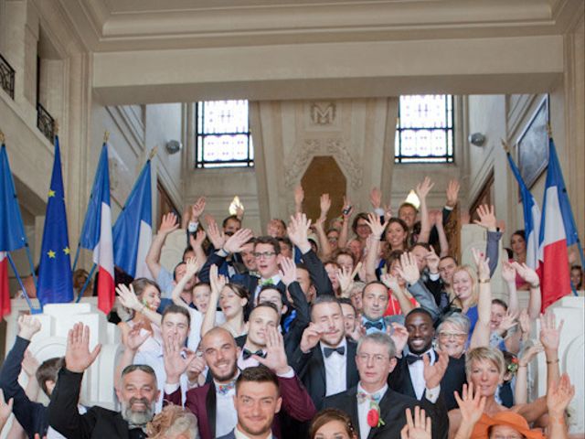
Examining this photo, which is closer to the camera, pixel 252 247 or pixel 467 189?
pixel 252 247

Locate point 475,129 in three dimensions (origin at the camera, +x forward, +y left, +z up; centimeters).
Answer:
(1947, -342, 168)

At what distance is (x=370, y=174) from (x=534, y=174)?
2.34m

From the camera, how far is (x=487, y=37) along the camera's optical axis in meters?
13.2

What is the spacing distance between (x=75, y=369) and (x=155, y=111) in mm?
14302

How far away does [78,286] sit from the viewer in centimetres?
1005

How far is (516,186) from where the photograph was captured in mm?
15875

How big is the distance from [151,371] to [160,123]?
47.4 ft

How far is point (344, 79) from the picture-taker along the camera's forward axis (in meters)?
13.3

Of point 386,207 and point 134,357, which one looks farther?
point 386,207

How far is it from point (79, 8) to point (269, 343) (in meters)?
8.69

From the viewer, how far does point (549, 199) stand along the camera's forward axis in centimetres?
932

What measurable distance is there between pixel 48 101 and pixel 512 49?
5.82 metres

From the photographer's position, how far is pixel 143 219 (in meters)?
10.1

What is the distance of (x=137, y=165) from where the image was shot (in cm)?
1705

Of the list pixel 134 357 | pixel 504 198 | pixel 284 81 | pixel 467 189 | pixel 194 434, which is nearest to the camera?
pixel 194 434

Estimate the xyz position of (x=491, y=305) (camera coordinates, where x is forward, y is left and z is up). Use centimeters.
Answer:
(633, -121, -52)

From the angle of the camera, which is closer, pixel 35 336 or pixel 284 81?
pixel 35 336

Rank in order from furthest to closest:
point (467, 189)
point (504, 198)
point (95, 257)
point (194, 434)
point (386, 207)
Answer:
point (467, 189) → point (504, 198) → point (386, 207) → point (95, 257) → point (194, 434)

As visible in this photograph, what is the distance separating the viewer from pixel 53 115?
12.8m

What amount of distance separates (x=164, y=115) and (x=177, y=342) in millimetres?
14402

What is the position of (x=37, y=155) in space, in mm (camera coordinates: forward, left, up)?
(11719, 2873, 714)

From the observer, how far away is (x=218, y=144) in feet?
68.6
